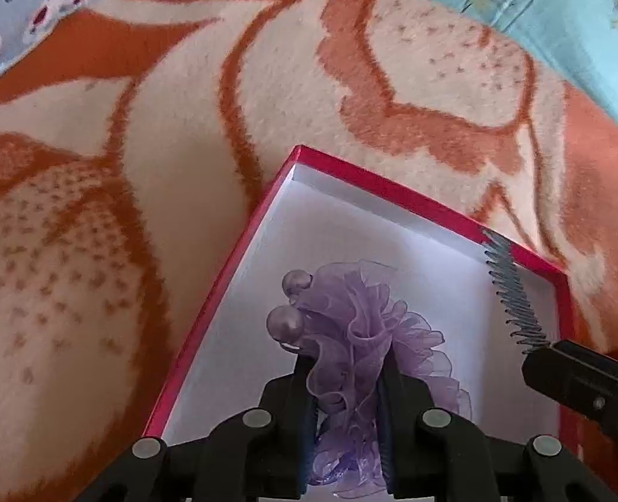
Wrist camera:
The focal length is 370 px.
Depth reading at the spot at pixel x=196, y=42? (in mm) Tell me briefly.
The spot at pixel x=196, y=42 sits 272 mm from the camera.
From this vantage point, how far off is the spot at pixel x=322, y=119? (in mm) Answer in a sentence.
The camera sees the spot at pixel x=322, y=119 at a depth of 262 mm.
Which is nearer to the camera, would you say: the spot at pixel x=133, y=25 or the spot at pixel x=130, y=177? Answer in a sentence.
From the camera's viewpoint, the closer of the spot at pixel x=133, y=25 and the spot at pixel x=130, y=177 is the spot at pixel x=130, y=177.
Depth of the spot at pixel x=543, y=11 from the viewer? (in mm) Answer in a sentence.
The depth at the spot at pixel x=543, y=11 is 300 mm.
